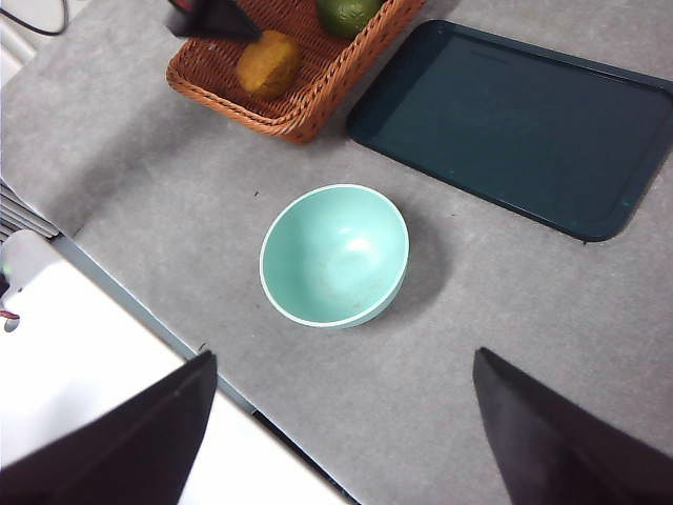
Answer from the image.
vertical offset, wrist-cam image, gripper line to the dark rectangular plate at <515, 126>
A. down: 2.2 cm
B. up: 2.2 cm
B. up: 2.2 cm
left or right of the gripper, the dark rectangular plate at <515, 126>?
A. left
B. right
B. right
How far back from the lens is the dark rectangular plate at <515, 126>?
A. 16.2 cm
B. 42.5 cm
C. 26.3 cm
B. 42.5 cm
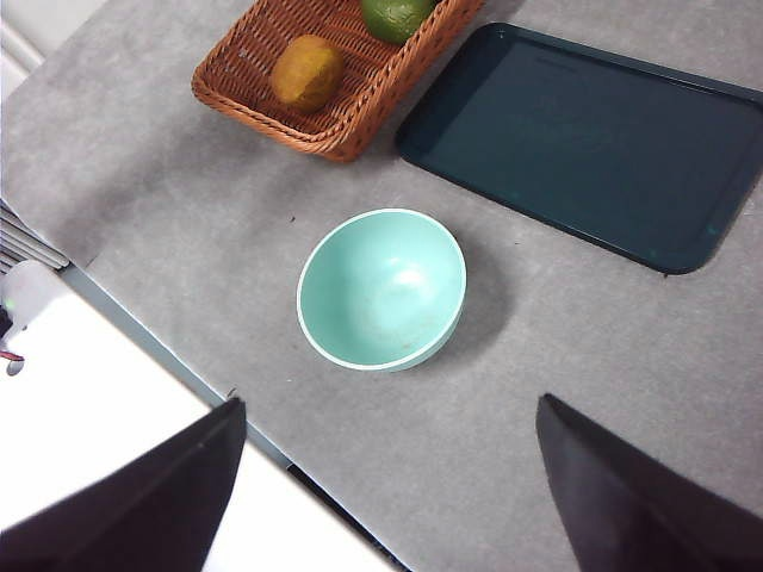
vertical offset, wrist-cam image, gripper line to the dark green flat tray at <585, 138>
A. down: 2.5 cm
B. up: 2.5 cm
B. up: 2.5 cm
left or right of the gripper, the dark green flat tray at <585, 138>?
A. left
B. right
B. right
How far back from the lens is the dark green flat tray at <585, 138>?
A. 79.8 cm
B. 42.7 cm
B. 42.7 cm
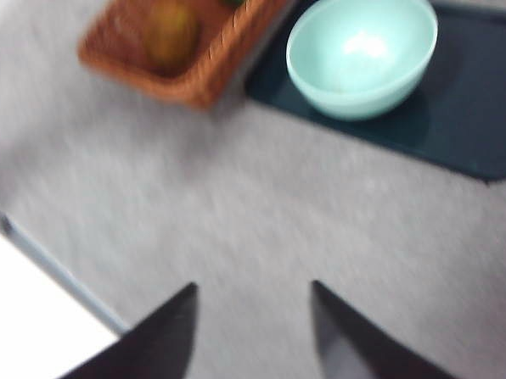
vertical offset, wrist-cam image, gripper line to the bowl at <361, 53>
A. up: 7.2 cm
B. down: 7.2 cm
A. up: 7.2 cm
left or right of the gripper, the golden fruit at <171, 31>?
A. left
B. right
A. left
How far back from the lens is the bowl at <361, 53>?
A. 37.0 cm
B. 56.6 cm
A. 37.0 cm
